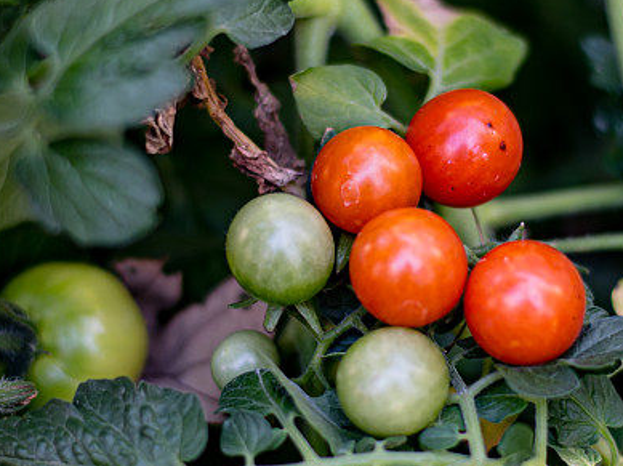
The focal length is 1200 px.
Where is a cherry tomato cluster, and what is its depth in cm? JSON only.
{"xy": [410, 257], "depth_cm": 25.1}
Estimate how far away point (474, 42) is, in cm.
32.9
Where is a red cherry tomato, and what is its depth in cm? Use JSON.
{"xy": [524, 303], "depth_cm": 25.1}
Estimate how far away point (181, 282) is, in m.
0.359
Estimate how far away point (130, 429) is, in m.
0.261
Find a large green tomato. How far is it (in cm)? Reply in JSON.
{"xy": [79, 327], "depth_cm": 31.0}
